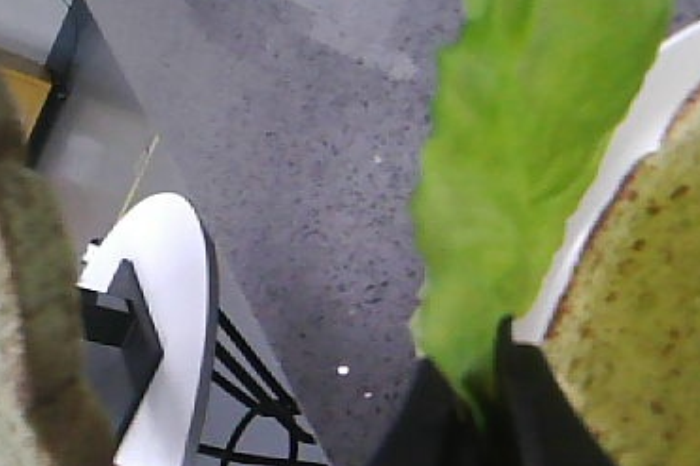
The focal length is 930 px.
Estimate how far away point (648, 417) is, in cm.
19.1
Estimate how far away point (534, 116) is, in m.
0.115
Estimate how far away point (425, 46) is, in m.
0.381
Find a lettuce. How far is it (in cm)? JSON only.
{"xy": [570, 12], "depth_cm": 11.6}
